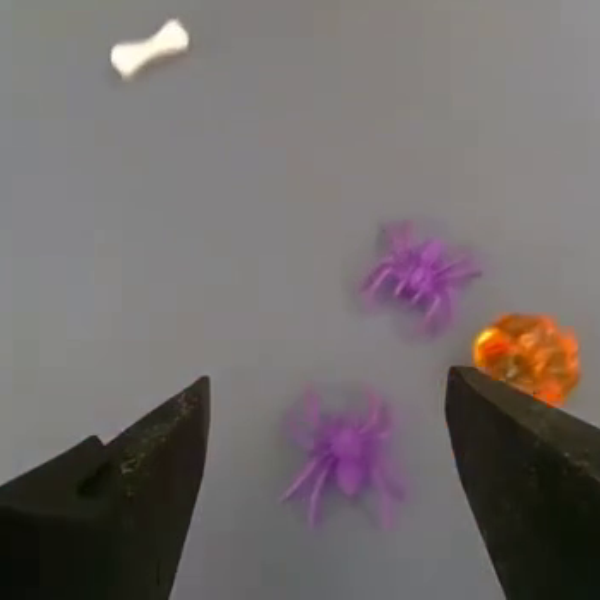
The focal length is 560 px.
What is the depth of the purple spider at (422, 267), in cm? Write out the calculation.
True size ≈ 2.0 cm
Endpoints: (402, 303), (438, 240)
Size in the image = √((438 - 402)² + (303 - 240)²) = 73 px
Distance = focal length · true size / size in the image = 560 · 2.0 / 73 = 15.3 cm
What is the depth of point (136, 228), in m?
0.15
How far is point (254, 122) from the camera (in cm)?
16.7
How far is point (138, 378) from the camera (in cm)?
13.8
